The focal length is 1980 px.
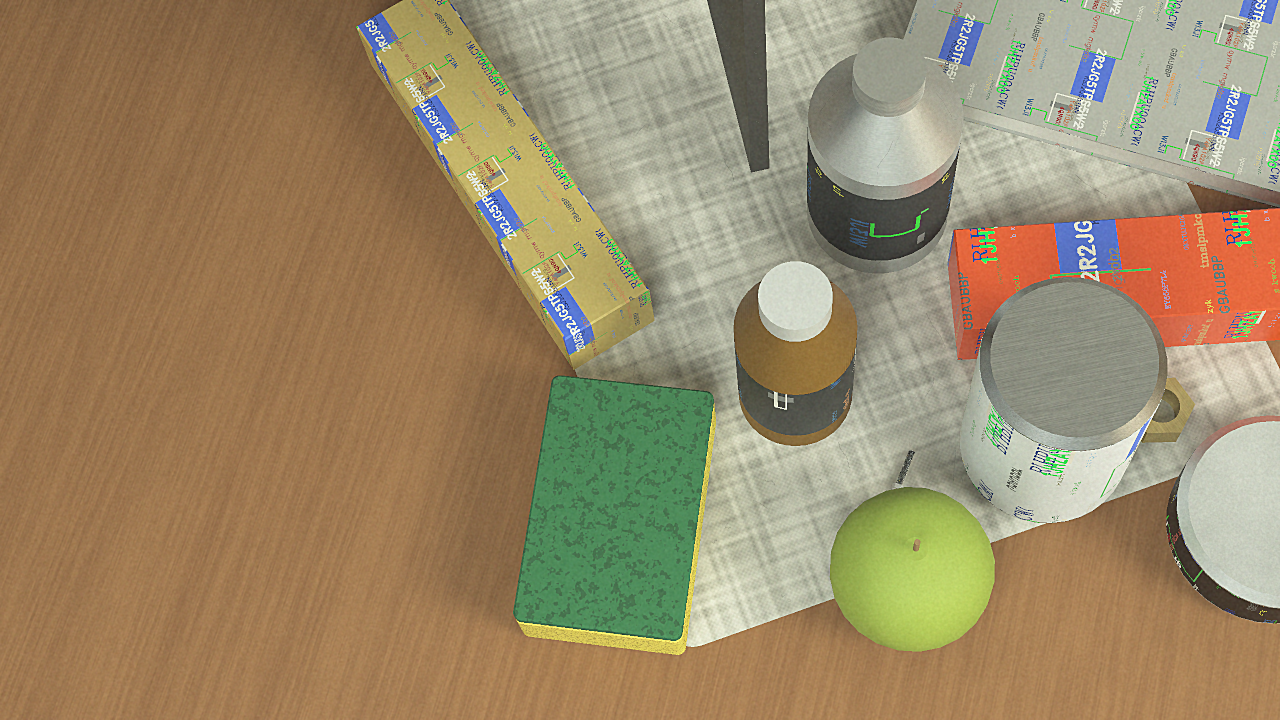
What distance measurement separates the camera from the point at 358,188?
0.96 meters

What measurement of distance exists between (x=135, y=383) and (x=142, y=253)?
0.220 feet

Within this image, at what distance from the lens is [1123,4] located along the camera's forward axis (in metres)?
0.95

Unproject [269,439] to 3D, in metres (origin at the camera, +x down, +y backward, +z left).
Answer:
(0.037, -0.916, 0.171)

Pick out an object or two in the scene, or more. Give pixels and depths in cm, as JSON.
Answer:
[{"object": "bottle", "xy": [795, 355], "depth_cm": 81.1}, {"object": "can", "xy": [1060, 398], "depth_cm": 77.9}]

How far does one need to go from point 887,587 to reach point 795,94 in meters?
0.27

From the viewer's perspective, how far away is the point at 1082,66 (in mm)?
936

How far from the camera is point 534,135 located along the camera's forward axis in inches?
36.14

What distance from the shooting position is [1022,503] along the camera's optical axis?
851 mm

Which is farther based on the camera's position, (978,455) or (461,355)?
(461,355)

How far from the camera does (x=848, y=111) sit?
2.716ft

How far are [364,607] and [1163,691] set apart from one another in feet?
1.15

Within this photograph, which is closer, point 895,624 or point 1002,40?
point 895,624

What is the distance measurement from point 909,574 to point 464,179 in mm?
277

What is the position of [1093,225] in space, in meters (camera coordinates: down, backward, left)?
(-0.060, -0.881, -0.202)

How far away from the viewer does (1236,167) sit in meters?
0.91

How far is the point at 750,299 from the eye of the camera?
827mm
